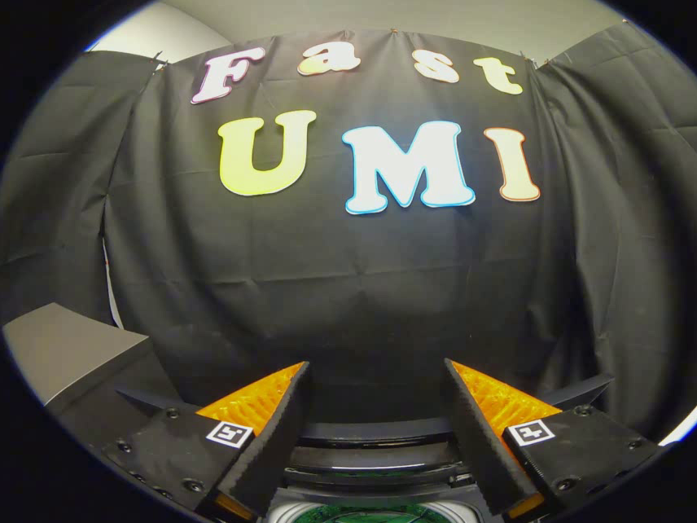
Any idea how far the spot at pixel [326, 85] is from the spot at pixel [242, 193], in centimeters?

About 50.1 cm

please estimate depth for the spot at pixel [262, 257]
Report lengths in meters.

About 0.735 m

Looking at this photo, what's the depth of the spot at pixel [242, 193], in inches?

About 28.9 in

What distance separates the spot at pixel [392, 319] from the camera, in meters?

About 0.709 m

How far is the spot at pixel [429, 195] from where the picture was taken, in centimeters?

About 66.9 cm

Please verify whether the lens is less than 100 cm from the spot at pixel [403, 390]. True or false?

True

